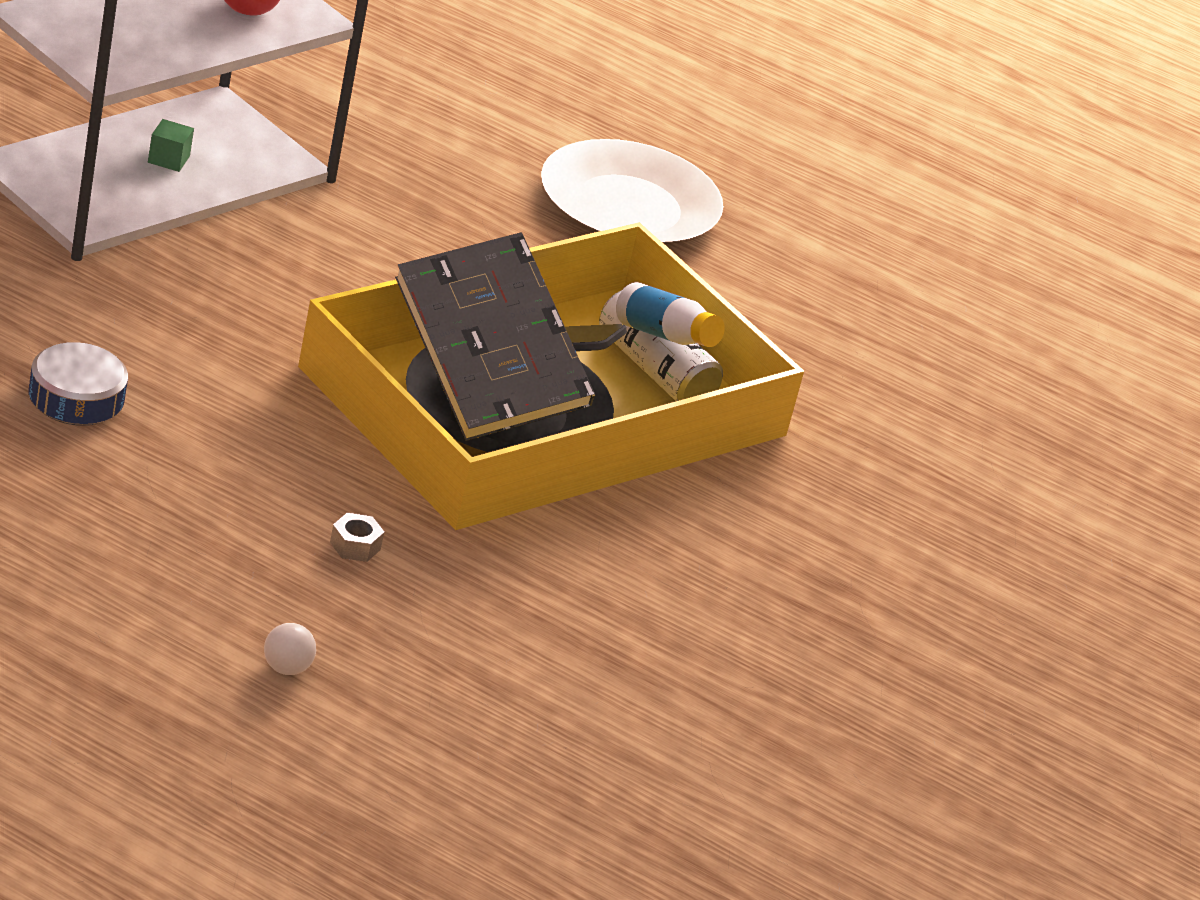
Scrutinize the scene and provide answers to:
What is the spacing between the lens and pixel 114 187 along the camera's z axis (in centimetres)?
354.7

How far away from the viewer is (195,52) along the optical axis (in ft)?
11.337

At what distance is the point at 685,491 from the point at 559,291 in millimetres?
294

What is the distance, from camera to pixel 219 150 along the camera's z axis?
11.933 ft

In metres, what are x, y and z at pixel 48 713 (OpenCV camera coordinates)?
(-0.439, 0.210, 2.939)

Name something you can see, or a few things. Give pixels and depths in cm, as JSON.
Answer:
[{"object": "block", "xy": [170, 145], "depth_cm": 357.7}, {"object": "nut", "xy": [357, 537], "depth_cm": 316.6}]

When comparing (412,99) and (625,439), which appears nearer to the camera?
(625,439)

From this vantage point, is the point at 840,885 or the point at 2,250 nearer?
the point at 840,885

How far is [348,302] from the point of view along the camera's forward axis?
3369mm

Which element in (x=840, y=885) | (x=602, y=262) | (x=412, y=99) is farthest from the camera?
(x=412, y=99)

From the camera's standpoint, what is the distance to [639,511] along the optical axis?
3.311 meters

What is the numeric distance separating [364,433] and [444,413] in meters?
0.080

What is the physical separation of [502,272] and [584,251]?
0.668 feet

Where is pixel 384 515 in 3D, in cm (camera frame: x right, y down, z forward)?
(-18.9, 5.7, 323.3)

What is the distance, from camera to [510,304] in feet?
10.908

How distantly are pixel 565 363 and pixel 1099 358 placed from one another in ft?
2.100

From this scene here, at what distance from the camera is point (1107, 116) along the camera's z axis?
4069 millimetres

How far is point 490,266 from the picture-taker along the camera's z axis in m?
3.341
